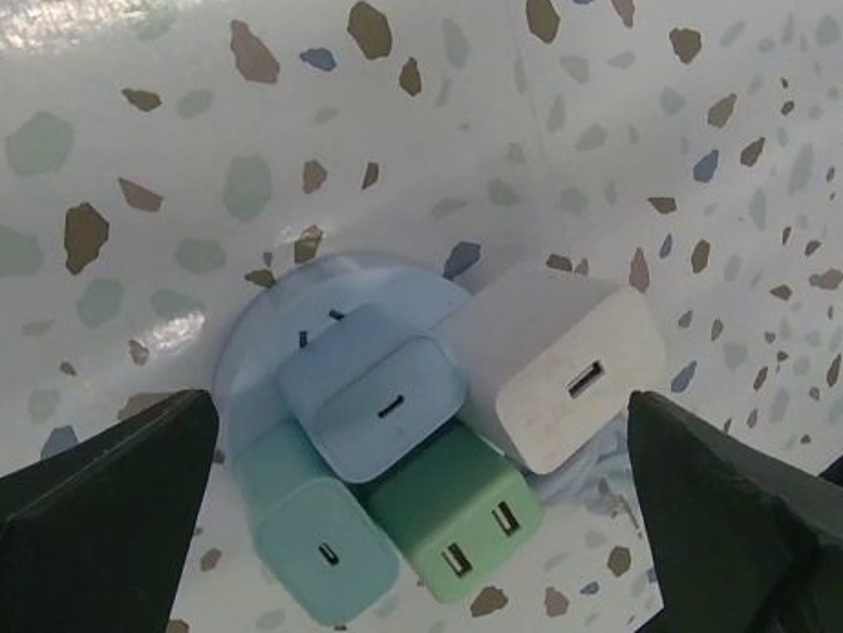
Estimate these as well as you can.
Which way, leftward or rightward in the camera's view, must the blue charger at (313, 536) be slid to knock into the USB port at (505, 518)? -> rightward
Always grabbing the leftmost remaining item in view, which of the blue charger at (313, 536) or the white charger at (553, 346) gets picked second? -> the white charger
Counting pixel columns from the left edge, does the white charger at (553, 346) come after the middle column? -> yes
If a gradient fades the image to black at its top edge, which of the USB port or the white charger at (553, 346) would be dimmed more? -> the white charger
